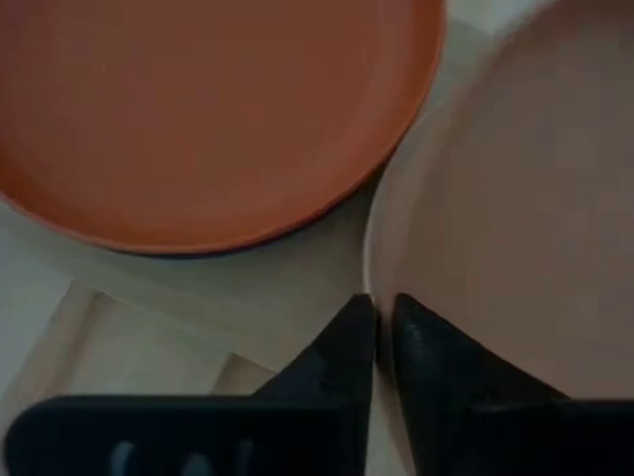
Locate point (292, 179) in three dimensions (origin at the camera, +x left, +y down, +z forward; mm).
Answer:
(10, -24, 179)

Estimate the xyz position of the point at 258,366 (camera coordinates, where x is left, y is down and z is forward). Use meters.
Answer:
(0.031, 0.069, 0.230)

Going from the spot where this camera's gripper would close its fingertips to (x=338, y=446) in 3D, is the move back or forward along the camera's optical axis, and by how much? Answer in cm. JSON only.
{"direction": "back", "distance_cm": 6.9}

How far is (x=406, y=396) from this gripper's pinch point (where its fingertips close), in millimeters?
25

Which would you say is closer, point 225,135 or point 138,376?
point 225,135

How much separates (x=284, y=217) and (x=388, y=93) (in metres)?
0.069

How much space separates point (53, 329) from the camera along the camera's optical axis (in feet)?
0.767

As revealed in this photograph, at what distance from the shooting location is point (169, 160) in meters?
0.181

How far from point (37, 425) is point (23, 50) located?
20.0 cm

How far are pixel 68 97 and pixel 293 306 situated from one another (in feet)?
0.431

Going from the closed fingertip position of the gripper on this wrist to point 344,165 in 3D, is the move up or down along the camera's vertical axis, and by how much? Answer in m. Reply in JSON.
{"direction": "up", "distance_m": 0.050}

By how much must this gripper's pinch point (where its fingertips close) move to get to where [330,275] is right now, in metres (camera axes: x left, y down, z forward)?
(0.011, -0.002, 0.102)

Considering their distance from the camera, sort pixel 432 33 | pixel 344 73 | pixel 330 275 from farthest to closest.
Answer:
pixel 330 275
pixel 344 73
pixel 432 33

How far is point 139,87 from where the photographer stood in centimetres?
18.6

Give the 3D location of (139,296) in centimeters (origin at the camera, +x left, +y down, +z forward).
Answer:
(8.4, 2.8, 20.8)

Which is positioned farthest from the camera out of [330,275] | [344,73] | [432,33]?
[330,275]

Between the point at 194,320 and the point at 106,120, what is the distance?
0.096 m

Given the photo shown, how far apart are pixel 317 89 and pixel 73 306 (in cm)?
17.1

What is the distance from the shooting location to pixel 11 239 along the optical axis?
0.209 m

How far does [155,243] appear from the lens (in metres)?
0.167

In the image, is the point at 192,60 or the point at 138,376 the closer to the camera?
the point at 192,60

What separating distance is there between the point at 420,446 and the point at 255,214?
0.118 meters

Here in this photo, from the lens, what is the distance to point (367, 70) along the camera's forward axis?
0.614 ft

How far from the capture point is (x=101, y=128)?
0.182 metres

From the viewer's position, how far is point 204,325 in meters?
0.209

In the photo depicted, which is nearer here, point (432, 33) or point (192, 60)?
point (432, 33)

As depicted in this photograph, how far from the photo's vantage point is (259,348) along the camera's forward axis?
20.7 cm
